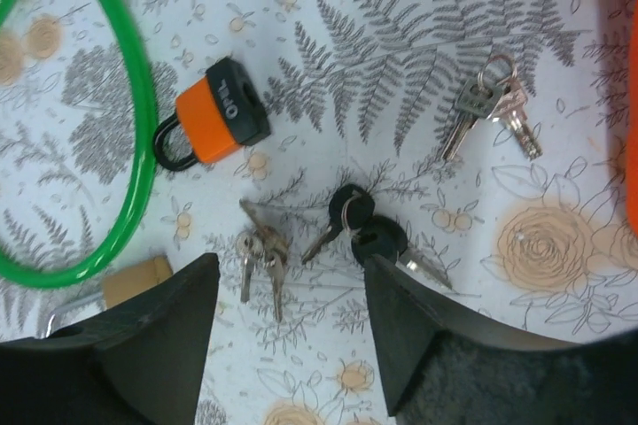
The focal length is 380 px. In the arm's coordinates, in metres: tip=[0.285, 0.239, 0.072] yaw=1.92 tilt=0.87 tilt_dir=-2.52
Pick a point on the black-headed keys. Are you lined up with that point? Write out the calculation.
Black-headed keys: at (361, 230)
Where the gripper would land, going straight down: (328, 245)
Error right in the picture ≈ 0.021 m
Error up in the picture ≈ 0.010 m
Picture right, in the arm's axes = (cos(yaw), sin(yaw)) = (cos(1.92), sin(1.92)) = (-0.342, 0.940)
Picture up, in the arm's axes = (-sin(yaw), cos(yaw)) = (-0.940, -0.342)
Move = error right × picture right + error up × picture up = 0.021 × (-0.342, 0.940) + 0.010 × (-0.940, -0.342) = (-0.017, 0.016) m
Goal = tip + move = (0.285, 0.239) + (-0.017, 0.016) = (0.268, 0.255) m
Length of the move = √((-0.017)² + 0.016²) = 0.023 m
Lined up (within 0.02 m)? 0.023 ≥ 0.02, so no
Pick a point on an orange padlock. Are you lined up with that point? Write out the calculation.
Orange padlock: at (216, 110)
Where the gripper would land, going straight down: (328, 245)
Error right in the picture ≈ -0.055 m
Error up in the picture ≈ 0.072 m
Picture right, in the arm's axes = (cos(yaw), sin(yaw)) = (cos(1.92), sin(1.92)) = (-0.342, 0.940)
Picture up, in the arm's axes = (-sin(yaw), cos(yaw)) = (-0.940, -0.342)
Move = error right × picture right + error up × picture up = -0.055 × (-0.342, 0.940) + 0.072 × (-0.940, -0.342) = (-0.049, -0.076) m
Goal = tip + move = (0.285, 0.239) + (-0.049, -0.076) = (0.236, 0.163) m
Length of the move = √((-0.049)² + (-0.076)²) = 0.090 m
Lined up (within 0.02 m)? 0.090 ≥ 0.02, so no
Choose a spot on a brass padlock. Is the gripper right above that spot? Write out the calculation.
Brass padlock: at (131, 282)
Where the gripper would land, going straight down: (328, 245)
Error right in the picture ≈ -0.119 m
Error up in the picture ≈ -0.025 m
Picture right, in the arm's axes = (cos(yaw), sin(yaw)) = (cos(1.92), sin(1.92)) = (-0.342, 0.940)
Picture up, in the arm's axes = (-sin(yaw), cos(yaw)) = (-0.940, -0.342)
Move = error right × picture right + error up × picture up = -0.119 × (-0.342, 0.940) + (-0.025) × (-0.940, -0.342) = (0.064, -0.103) m
Goal = tip + move = (0.285, 0.239) + (0.064, -0.103) = (0.349, 0.136) m
Length of the move = √(0.064² + (-0.103)²) = 0.121 m
Lined up (within 0.02 m)? 0.121 ≥ 0.02, so no
